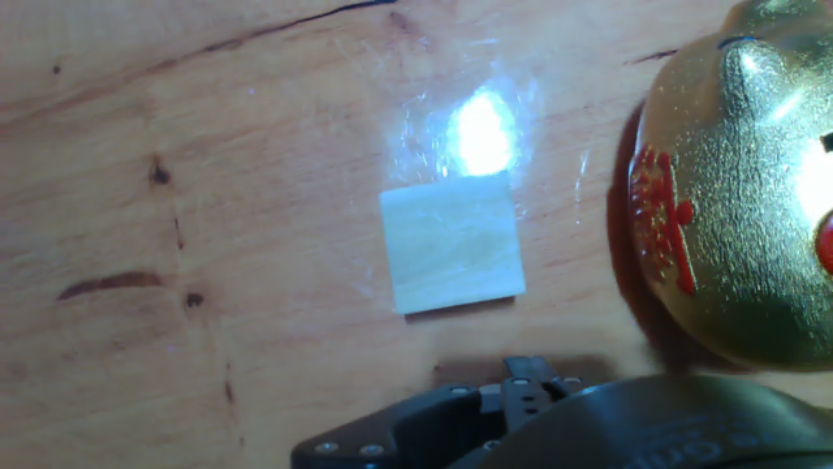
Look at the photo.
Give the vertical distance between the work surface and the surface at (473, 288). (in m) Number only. 0.058
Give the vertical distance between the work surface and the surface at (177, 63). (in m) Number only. 0.000
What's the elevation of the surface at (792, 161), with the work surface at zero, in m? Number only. 0.114
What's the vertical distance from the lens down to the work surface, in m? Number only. 0.328
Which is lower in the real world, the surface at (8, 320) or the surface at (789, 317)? surface at (8, 320)
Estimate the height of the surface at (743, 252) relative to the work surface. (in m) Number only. 0.105
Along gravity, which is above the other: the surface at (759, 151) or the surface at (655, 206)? surface at (759, 151)
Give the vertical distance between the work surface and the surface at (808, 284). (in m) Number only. 0.113
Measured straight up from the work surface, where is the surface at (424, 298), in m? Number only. 0.058
